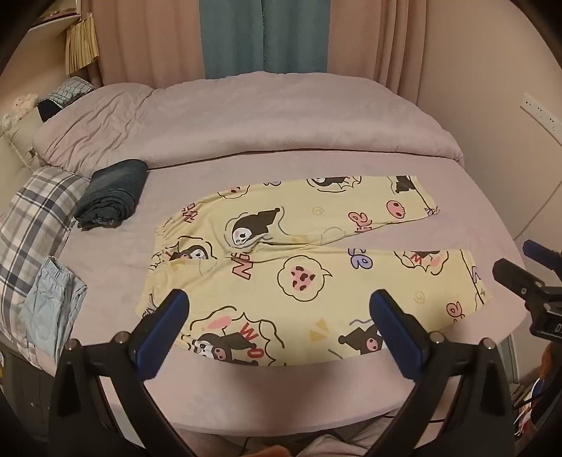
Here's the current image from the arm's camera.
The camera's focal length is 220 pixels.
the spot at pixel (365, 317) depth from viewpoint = 13 inches
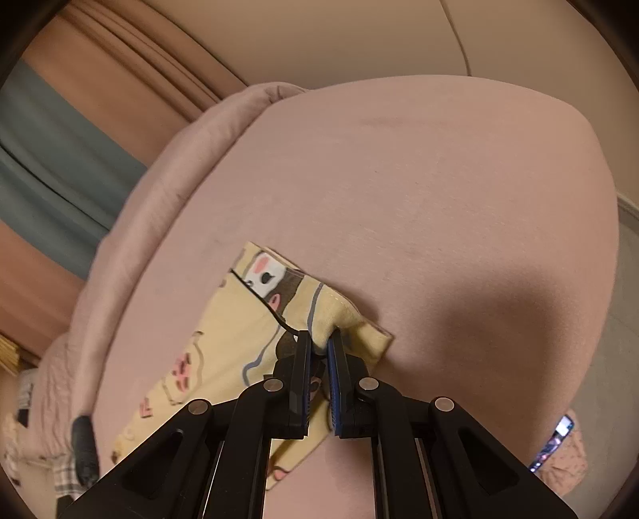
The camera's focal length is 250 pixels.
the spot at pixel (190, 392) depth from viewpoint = 8 inches
